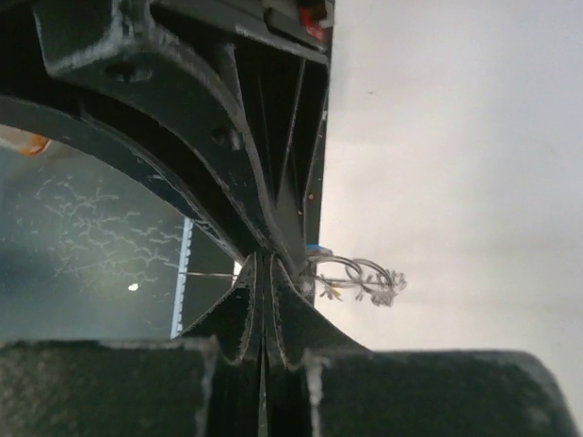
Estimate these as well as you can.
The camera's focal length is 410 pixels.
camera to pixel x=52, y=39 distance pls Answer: about 7 cm
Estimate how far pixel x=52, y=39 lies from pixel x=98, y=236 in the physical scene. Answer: about 49 cm
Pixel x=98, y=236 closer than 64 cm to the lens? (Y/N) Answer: Y
